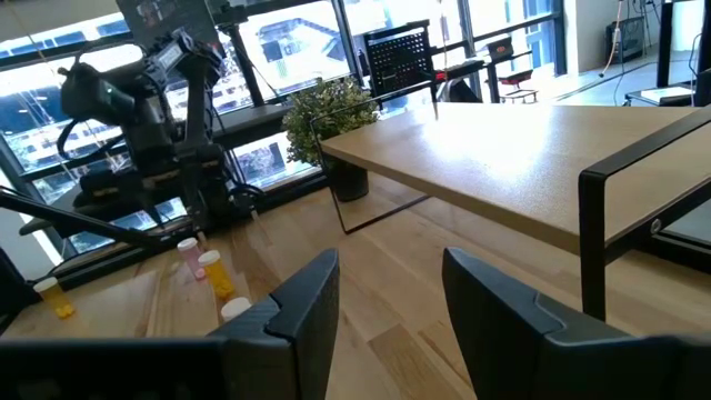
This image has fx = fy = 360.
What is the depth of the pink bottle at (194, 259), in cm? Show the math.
Actual size: about 6.8 cm
Opposite edges: (185, 240), (204, 278)
Apparent size = sqrt((204 - 185)^2 + (278 - 240)^2) = 42 px
Distance = focal length * actual size / apparent size = 360 * 6.8 / 42 = 58.3 cm
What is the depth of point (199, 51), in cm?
74.4
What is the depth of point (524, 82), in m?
3.49
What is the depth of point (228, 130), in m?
1.05
